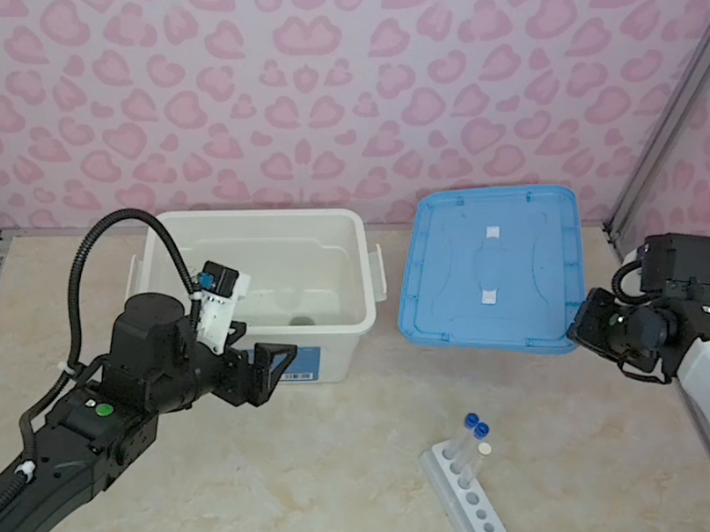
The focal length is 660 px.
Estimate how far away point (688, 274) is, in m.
0.646
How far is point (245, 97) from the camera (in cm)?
106.4
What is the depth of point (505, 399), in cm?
101.1
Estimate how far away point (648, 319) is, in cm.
63.0
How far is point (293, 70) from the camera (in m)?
1.027
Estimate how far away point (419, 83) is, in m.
1.043
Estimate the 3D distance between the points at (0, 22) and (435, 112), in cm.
68.4
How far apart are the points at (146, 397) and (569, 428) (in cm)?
66.9
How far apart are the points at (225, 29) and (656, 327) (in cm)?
69.8
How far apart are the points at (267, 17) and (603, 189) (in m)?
0.696
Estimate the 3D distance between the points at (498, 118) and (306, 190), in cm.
34.7
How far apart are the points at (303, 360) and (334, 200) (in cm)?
39.1
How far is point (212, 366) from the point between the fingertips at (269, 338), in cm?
11.6
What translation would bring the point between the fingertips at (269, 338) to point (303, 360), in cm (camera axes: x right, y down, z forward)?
4.9, 4.4, 16.0
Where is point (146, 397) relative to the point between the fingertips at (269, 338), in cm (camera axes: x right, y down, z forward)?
-11.4, 3.9, -17.8
